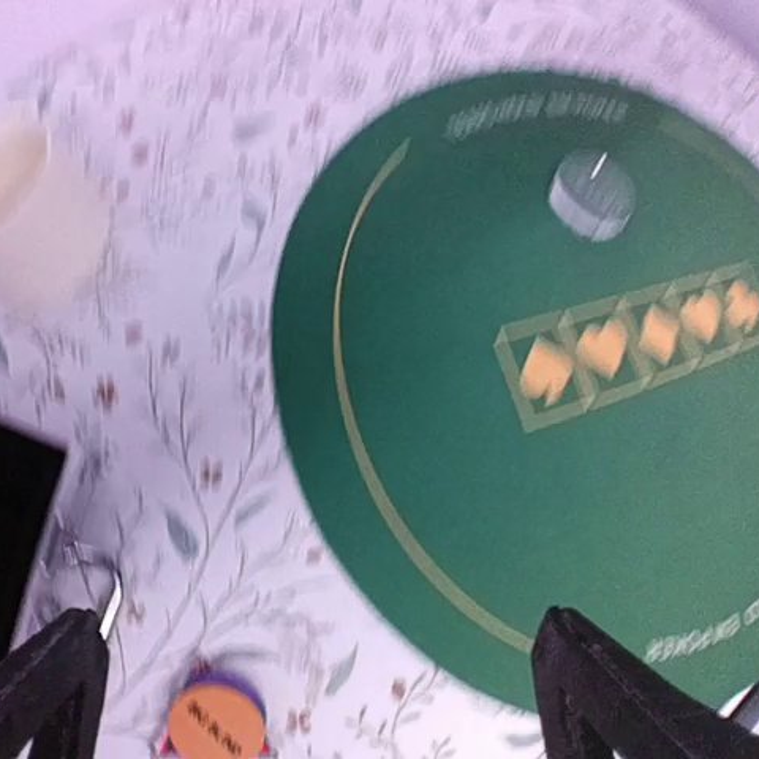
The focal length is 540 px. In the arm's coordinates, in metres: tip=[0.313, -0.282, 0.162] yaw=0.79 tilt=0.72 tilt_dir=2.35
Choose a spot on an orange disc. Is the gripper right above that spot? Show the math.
Orange disc: at (217, 723)
Going straight down, the gripper lands at: (319, 567)
Error right in the picture ~ -0.050 m
Error up in the picture ~ -0.080 m
Picture right, in the arm's axes = (cos(yaw), sin(yaw)) = (cos(0.79), sin(0.79)) = (0.704, 0.710)
Picture up, in the arm's axes = (-sin(yaw), cos(yaw)) = (-0.710, 0.704)
Move = error right * picture right + error up * picture up = -0.050 * (0.704, 0.710) + (-0.080) * (-0.710, 0.704) = (0.022, -0.092) m
Target = tip + move = (0.313, -0.282) + (0.022, -0.092) = (0.335, -0.374) m
Distance to move = sqrt(0.022**2 + (-0.092)**2) = 0.095 m
Lined up (within 0.02 m)? 0.095 >= 0.02, so no
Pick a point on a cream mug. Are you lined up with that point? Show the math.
Cream mug: at (16, 209)
Going straight down, the gripper lands at: (319, 567)
Error right in the picture ~ -0.156 m
Error up in the picture ~ 0.169 m
Picture right, in the arm's axes = (cos(yaw), sin(yaw)) = (cos(0.79), sin(0.79)) = (0.704, 0.710)
Picture up, in the arm's axes = (-sin(yaw), cos(yaw)) = (-0.710, 0.704)
Move = error right * picture right + error up * picture up = -0.156 * (0.704, 0.710) + 0.169 * (-0.710, 0.704) = (-0.230, 0.008) m
Target = tip + move = (0.313, -0.282) + (-0.230, 0.008) = (0.083, -0.274) m
Distance to move = sqrt((-0.230)**2 + 0.008**2) = 0.230 m
Lined up (within 0.02 m)? 0.230 >= 0.02, so no
